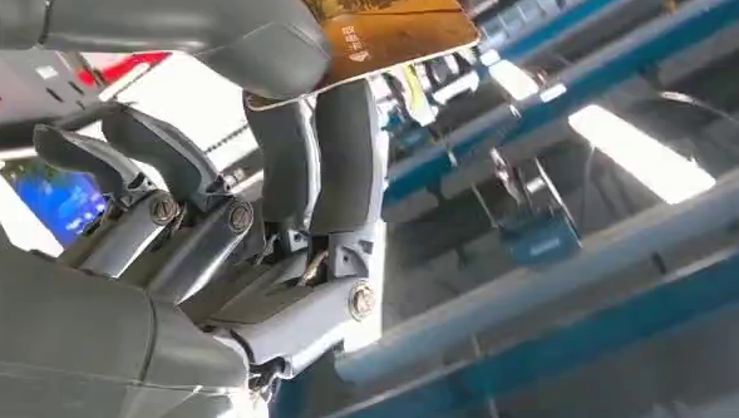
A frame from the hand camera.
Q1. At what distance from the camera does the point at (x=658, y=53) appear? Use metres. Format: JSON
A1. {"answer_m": 3.545}

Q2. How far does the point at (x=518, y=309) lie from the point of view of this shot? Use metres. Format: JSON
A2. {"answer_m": 2.529}

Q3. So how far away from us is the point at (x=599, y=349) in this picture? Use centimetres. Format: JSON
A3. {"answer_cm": 232.1}

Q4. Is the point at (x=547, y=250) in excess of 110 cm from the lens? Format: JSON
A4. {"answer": true}

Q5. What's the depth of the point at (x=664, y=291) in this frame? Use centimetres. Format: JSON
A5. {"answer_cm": 220.6}

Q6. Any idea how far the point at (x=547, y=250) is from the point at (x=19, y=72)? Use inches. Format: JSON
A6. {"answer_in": 76.1}

